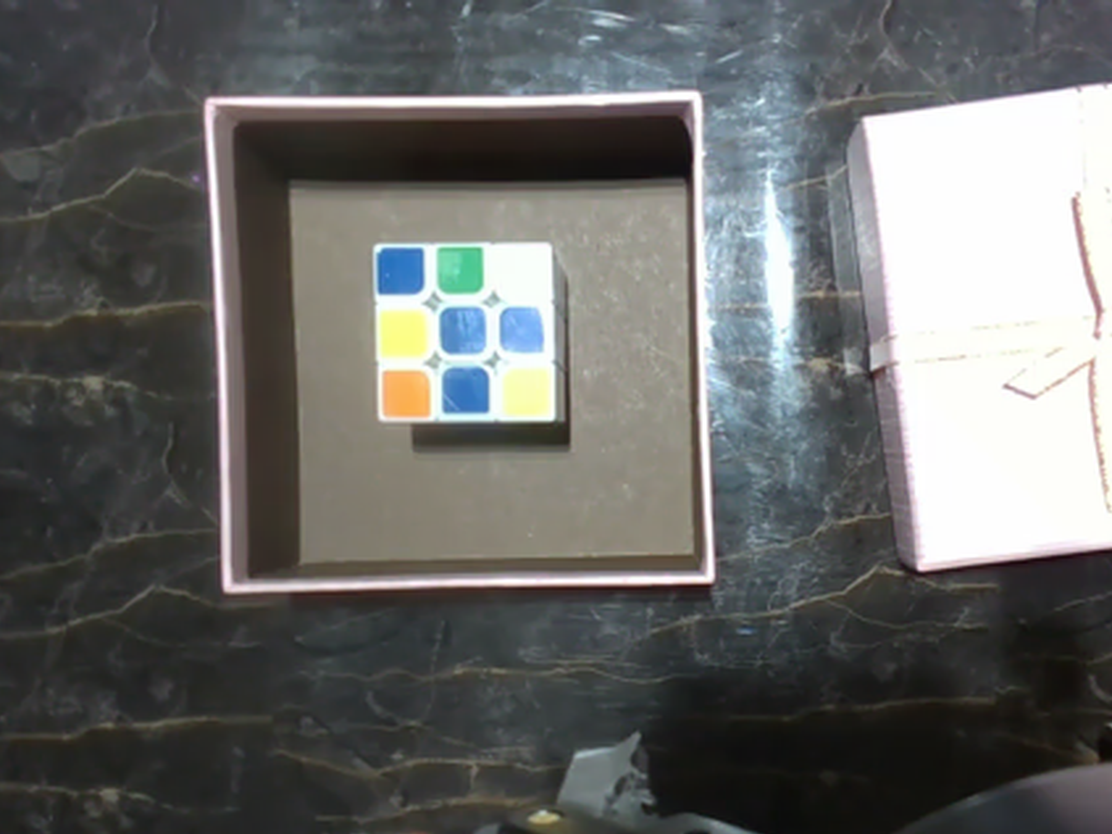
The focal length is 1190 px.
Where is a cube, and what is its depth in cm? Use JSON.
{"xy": [469, 298], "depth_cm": 36.6}
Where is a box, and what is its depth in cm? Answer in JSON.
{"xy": [1110, 317], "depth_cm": 38.8}
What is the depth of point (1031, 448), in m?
0.392
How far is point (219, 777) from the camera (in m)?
0.427
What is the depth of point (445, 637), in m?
0.426
